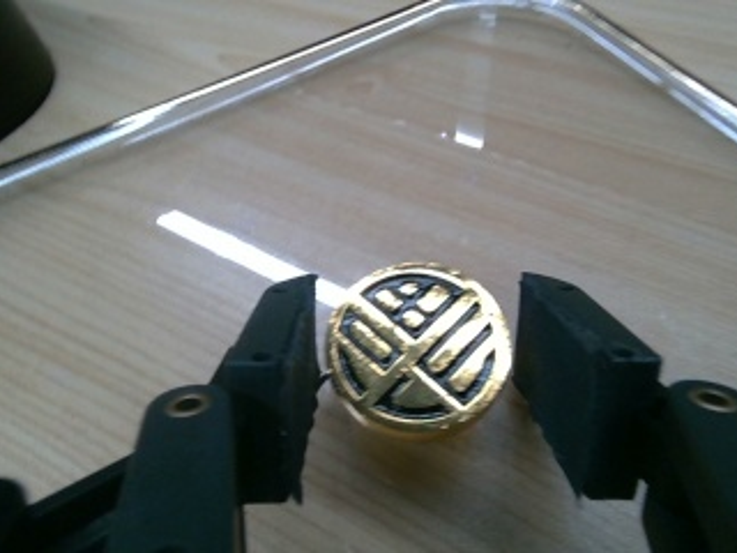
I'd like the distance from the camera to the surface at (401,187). ~15.0cm
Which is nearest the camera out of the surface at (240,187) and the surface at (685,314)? the surface at (685,314)
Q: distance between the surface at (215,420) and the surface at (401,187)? ~10.4cm
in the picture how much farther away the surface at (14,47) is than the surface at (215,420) ~11.5cm
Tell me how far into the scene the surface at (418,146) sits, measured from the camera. ~16.0cm
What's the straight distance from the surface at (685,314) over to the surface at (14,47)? ~22.7cm
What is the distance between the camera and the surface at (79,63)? ~20.4cm
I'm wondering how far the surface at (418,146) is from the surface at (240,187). ~5.7cm
